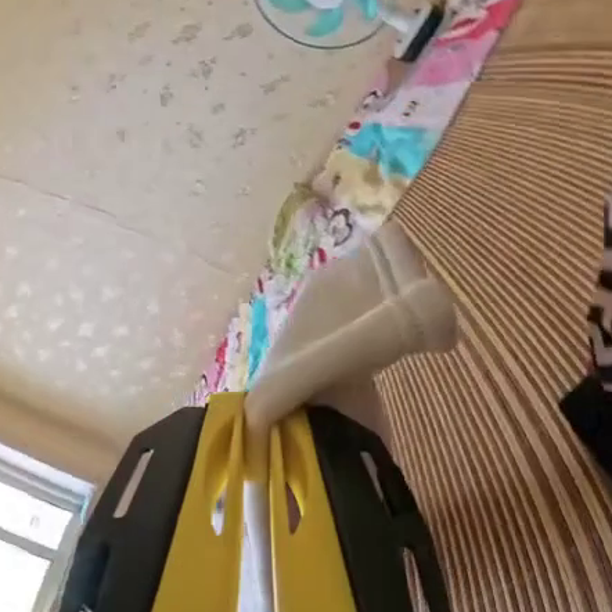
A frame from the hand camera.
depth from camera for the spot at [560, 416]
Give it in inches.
11

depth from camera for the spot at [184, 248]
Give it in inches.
71

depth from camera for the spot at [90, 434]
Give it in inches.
93

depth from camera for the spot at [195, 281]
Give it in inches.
75

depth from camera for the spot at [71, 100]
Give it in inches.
56

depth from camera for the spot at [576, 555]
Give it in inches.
8

